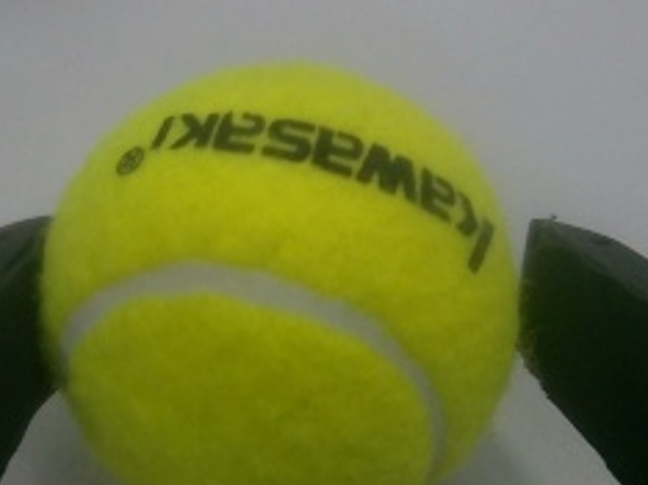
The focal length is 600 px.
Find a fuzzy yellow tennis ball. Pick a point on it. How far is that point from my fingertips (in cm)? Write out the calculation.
Where the fingertips would meet: pixel (284, 245), depth ≈ 11.2 cm
Fuzzy yellow tennis ball: pixel (281, 272), depth ≈ 6.0 cm
Ahead = object depth − fingertip depth = 6.0 − 11.2 = -5.2 cm
Right of the fingertips ≈ -0.5 cm
Down from the fingertips ≈ 0.0 cm
Total distance = √(ahead² + right² + down²) = √((-5.2)² + (-0.5)² + 0.0²) = 5.2 cm
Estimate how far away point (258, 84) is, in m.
0.068
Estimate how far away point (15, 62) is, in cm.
17.3
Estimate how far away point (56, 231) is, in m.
0.074
